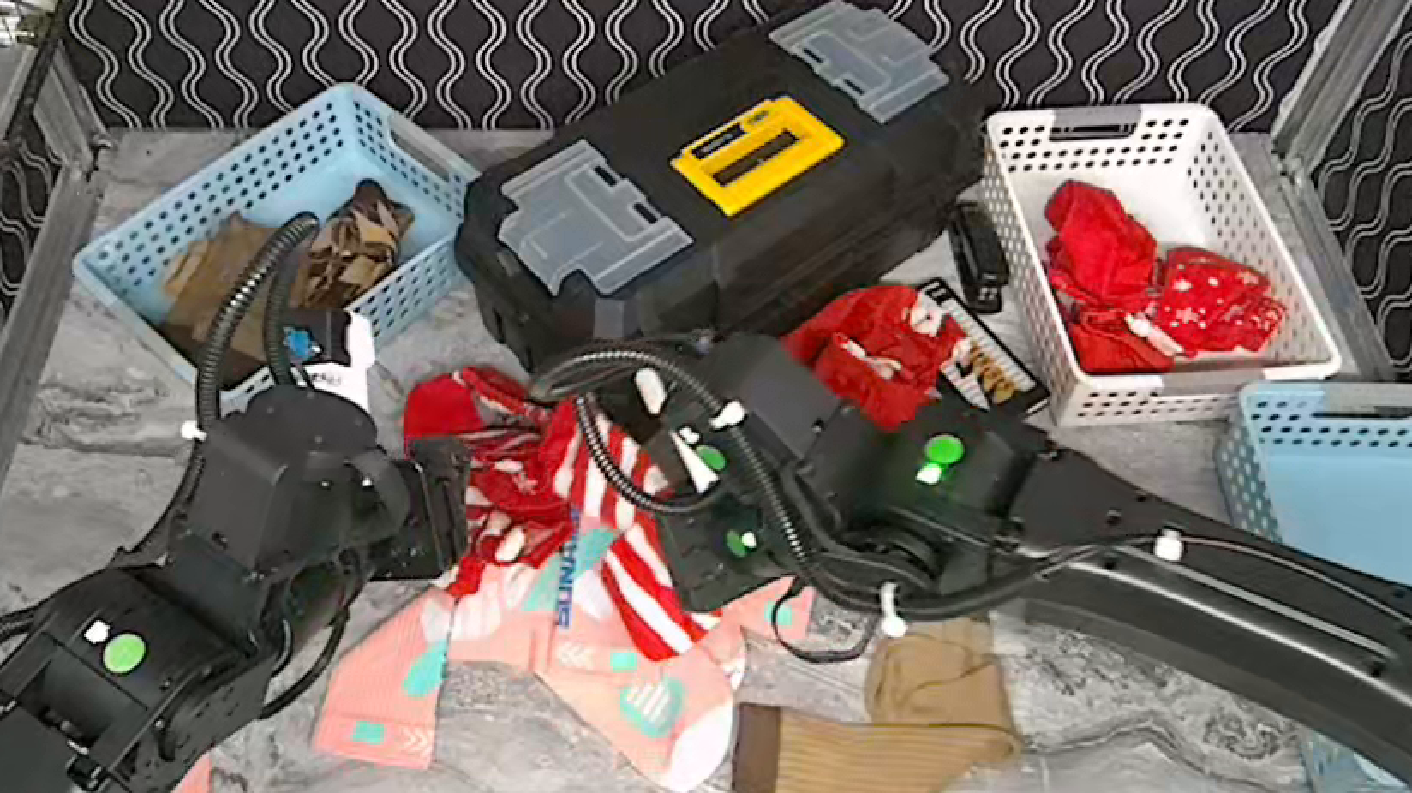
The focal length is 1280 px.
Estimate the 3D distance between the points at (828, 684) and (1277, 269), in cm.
50.7
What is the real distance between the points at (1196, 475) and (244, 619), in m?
0.771
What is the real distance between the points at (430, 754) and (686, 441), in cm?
40.6
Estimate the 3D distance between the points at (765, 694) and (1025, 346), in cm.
37.1
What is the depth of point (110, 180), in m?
1.208
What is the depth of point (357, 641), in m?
0.910
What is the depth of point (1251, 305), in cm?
101.6
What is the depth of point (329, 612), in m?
0.585
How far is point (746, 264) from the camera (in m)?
0.935
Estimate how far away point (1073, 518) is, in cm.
50.7
